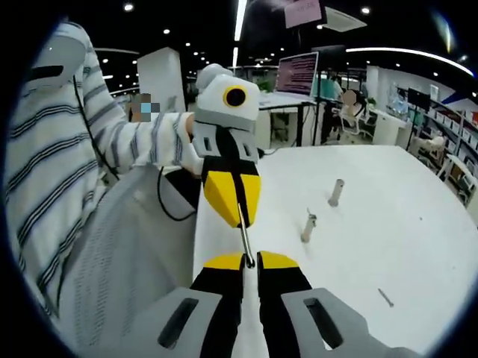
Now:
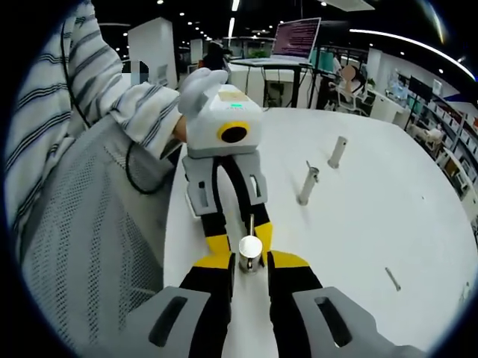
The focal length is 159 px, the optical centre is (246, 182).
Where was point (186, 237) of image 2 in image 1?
hidden
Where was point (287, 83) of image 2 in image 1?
[292, 114]
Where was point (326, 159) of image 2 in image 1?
[326, 198]
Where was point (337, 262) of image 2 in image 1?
[333, 287]
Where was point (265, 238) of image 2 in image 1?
hidden
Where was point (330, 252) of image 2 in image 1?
[327, 280]
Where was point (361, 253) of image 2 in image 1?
[355, 278]
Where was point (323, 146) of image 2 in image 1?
[324, 186]
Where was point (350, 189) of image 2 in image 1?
[348, 225]
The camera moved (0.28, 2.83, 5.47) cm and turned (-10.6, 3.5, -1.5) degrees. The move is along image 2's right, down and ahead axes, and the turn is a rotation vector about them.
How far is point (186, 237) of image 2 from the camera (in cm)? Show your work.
Match in image 1: hidden, so can't triangulate
Estimated depth ≈ 18.8 cm
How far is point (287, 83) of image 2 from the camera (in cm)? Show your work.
Match in image 1: (292, 114)
Lens distortion: too large to triangulate
Estimated depth ≈ 194.8 cm
